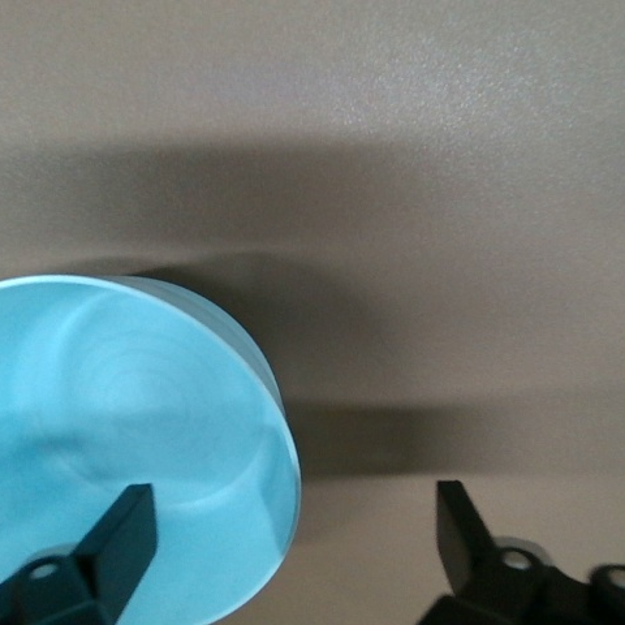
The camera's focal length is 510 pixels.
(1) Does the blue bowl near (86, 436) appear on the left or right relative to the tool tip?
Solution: left
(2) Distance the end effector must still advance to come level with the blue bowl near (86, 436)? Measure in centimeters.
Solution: 2.7
